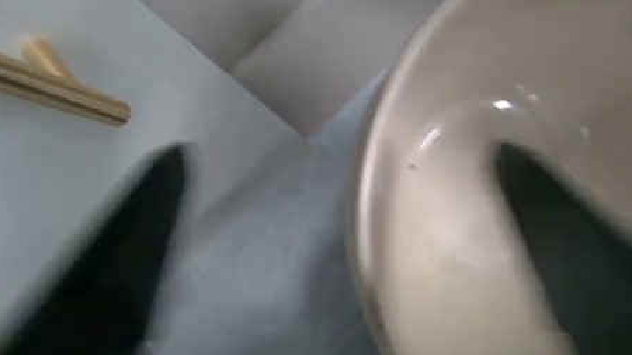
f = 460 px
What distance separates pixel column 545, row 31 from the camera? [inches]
5.8 in or so.
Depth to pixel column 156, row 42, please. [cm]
The depth is 21.4 cm.
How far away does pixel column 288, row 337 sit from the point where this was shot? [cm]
Pixel column 288, row 337 sits about 70.4 cm away.
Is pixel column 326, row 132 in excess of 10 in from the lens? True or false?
True.
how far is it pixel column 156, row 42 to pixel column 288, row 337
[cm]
~58.0 cm
